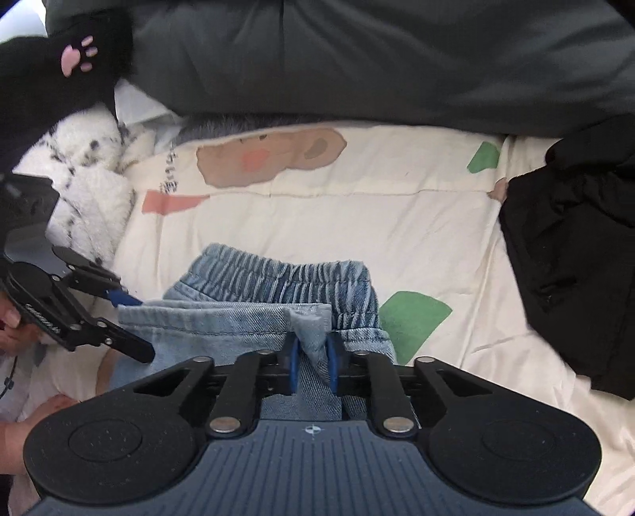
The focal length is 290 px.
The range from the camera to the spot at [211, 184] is 31.9 cm.
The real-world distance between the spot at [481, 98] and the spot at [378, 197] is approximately 17.2 cm.
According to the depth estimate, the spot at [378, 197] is 26.5 cm from the camera.
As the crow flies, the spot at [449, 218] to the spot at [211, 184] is 25.9 cm.
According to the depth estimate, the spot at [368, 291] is 15.6 cm from the camera.
